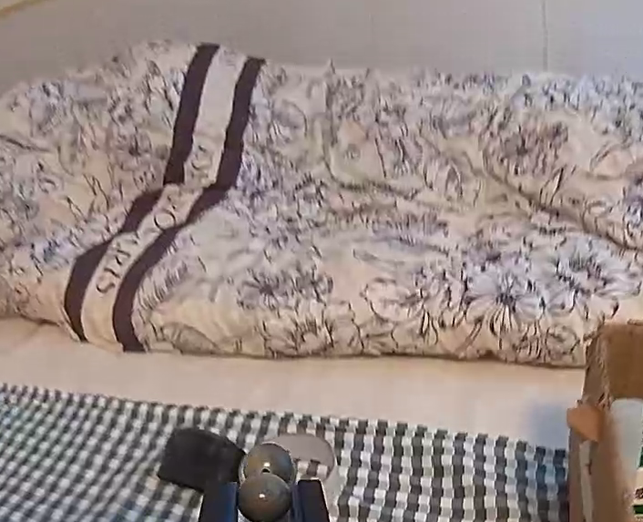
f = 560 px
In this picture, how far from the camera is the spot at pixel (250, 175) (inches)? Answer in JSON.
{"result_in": 37.1}

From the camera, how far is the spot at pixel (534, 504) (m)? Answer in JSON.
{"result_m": 0.395}

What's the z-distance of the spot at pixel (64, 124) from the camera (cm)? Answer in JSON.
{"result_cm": 96.2}

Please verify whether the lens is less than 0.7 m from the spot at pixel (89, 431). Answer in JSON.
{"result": true}

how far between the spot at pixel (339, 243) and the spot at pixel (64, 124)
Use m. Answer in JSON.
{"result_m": 0.604}

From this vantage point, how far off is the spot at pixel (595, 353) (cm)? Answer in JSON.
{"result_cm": 34.2}

